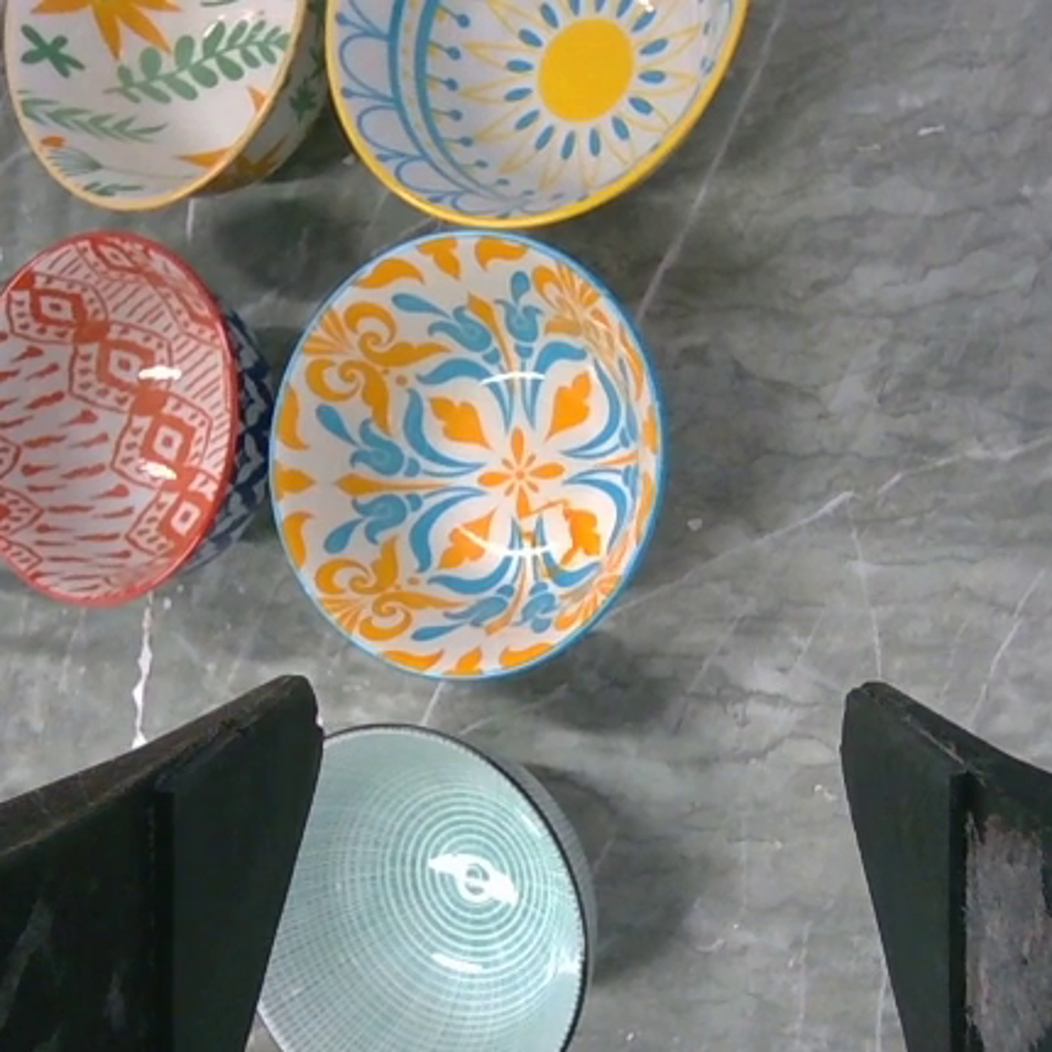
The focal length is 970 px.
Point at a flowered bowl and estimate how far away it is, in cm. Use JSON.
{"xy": [468, 439], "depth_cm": 30.8}
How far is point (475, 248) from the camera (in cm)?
26.0
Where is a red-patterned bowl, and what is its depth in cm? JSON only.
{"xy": [116, 404], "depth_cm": 34.9}
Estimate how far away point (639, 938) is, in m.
0.301
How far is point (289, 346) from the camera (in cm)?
34.3
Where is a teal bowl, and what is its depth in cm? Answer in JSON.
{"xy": [431, 960], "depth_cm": 30.6}
